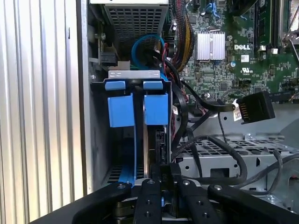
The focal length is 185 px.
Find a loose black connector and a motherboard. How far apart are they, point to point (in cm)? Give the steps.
Loose black connector: pixel (254, 108), depth ≈ 9.2 cm
Motherboard: pixel (224, 60), depth ≈ 29.5 cm
Gap in the image plane ≈ 10.7 cm
Depth gap = 29.5 - 9.2 = 20.3 cm
Distance = √(gap in the image plane² + depth gap²) = √(10.7² + 20.3²) = 22.9 cm
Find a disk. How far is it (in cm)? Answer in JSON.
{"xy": [155, 108], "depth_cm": 16.1}
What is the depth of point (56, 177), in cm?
31.5
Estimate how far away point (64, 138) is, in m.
0.312
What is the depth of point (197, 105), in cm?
29.6
